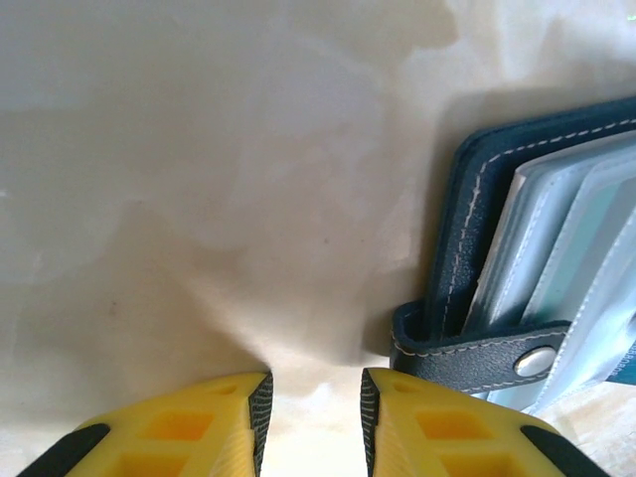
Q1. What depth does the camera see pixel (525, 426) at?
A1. ~6 cm

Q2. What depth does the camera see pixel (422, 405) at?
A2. ~7 cm

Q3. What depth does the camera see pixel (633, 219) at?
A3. ~7 cm

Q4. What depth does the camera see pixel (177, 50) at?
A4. ~5 cm

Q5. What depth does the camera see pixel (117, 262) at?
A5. ~6 cm

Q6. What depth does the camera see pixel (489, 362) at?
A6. ~8 cm

